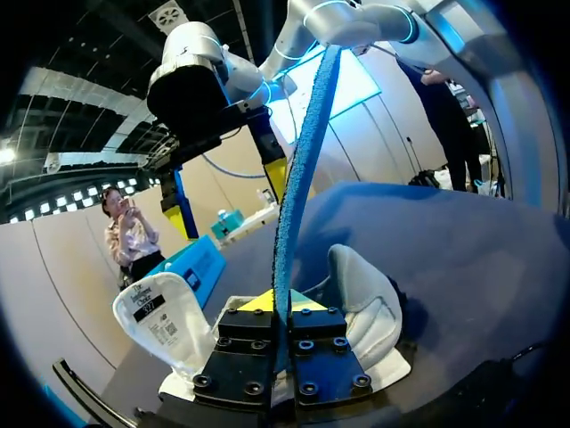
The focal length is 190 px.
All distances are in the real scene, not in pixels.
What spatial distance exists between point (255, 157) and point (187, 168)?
1.04 meters

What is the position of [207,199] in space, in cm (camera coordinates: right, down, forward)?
(-105.0, -26.4, 244.3)

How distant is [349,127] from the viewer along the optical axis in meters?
1.88

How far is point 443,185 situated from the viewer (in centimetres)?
153.1

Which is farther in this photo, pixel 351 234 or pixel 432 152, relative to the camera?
pixel 432 152

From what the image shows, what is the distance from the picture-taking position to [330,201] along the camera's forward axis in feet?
2.42

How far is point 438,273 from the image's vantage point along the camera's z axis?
0.16 metres

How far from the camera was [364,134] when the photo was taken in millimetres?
1887

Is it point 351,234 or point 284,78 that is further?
point 284,78

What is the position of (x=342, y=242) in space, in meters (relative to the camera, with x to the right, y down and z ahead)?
(0.125, 0.052, 0.384)

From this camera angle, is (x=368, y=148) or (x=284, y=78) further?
(x=368, y=148)

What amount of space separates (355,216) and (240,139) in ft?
6.68

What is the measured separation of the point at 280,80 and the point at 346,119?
5.324 feet

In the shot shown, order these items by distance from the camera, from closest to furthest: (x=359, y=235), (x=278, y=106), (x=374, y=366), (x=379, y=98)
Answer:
(x=374, y=366) → (x=359, y=235) → (x=278, y=106) → (x=379, y=98)

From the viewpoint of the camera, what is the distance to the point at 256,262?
0.54 metres

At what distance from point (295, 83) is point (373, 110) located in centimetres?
181.8

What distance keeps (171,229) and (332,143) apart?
2.43 metres

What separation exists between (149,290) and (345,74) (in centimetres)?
172.7

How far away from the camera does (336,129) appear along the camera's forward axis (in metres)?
1.92

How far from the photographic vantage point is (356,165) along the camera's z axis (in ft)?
6.64

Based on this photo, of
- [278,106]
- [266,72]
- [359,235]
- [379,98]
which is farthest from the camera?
[379,98]

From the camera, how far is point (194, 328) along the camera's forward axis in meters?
0.14

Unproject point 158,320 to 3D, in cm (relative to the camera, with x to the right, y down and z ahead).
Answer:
(-10.8, 8.8, 11.8)
